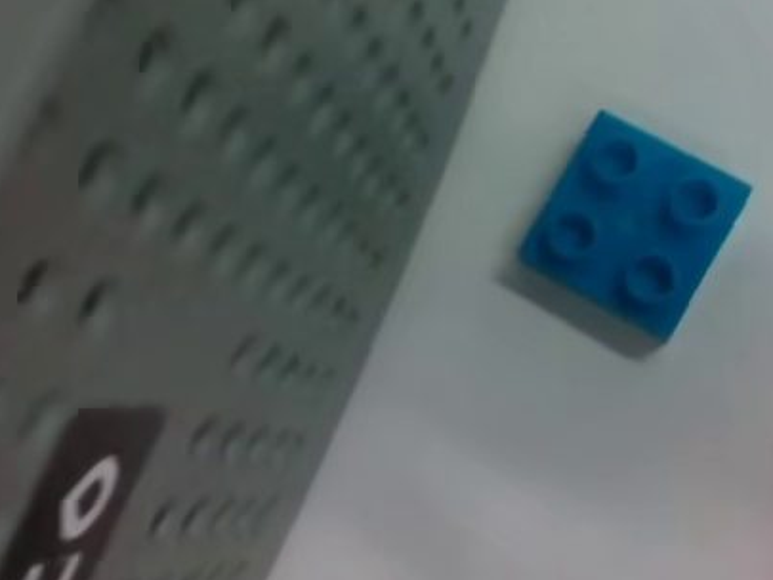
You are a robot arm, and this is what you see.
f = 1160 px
### In the photo, is the blue block near (x=636, y=227) right or left of the black label near (x=75, y=527)?
[A] left [B] right
[B]

### I need to know whether the blue block near (x=636, y=227) is narrow enough for fingers that open to 2 centimeters. Is it?
[A] Yes [B] No
[B]

### Which is it for the black label near (x=75, y=527) to reach the blue block near (x=636, y=227): farther from the camera, or closer to it?
[A] farther [B] closer
[A]

### To reach the blue block near (x=636, y=227), which vertical direction in the picture must the black label near (x=75, y=527) travel?
[A] down [B] up
[B]

